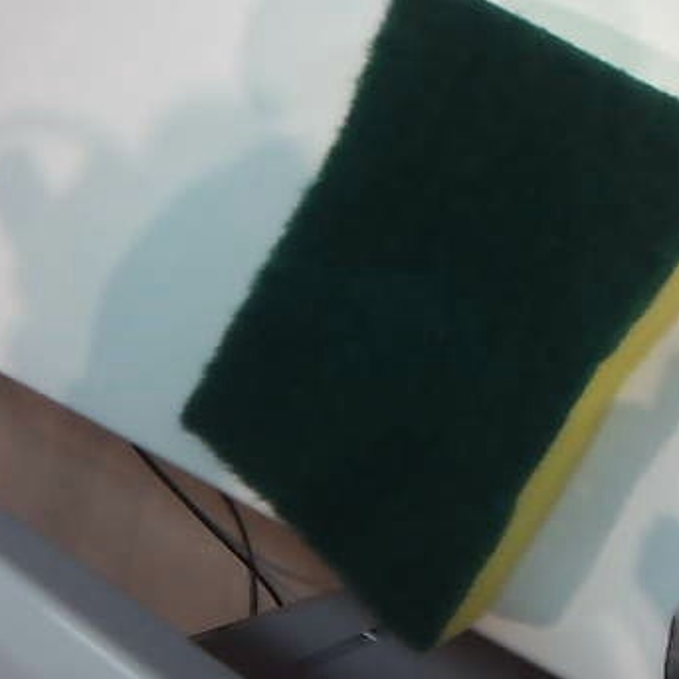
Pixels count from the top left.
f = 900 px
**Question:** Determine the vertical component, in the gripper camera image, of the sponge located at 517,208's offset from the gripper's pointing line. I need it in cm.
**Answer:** up: 1.3

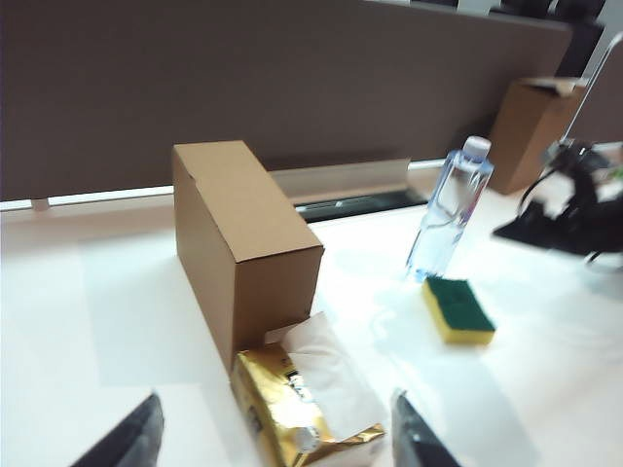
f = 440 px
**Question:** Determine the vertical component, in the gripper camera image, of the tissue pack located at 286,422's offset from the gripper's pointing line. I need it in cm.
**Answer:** down: 25.9

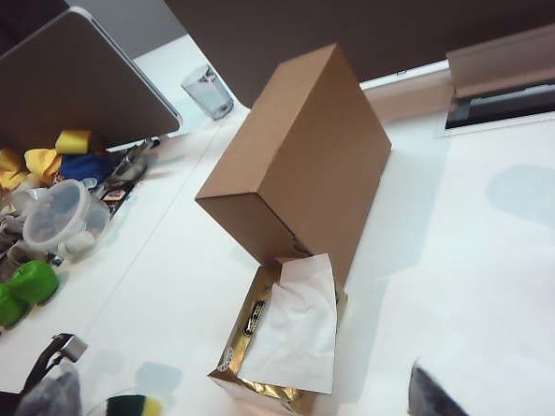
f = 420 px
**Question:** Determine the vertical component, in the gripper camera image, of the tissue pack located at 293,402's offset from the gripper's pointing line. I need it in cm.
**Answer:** down: 26.6

